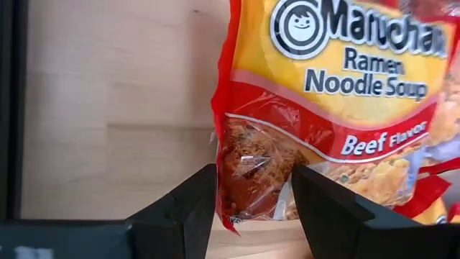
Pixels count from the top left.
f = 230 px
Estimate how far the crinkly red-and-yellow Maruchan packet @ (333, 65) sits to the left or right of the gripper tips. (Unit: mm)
28 millimetres right
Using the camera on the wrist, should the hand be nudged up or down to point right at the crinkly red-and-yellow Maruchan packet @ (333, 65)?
up
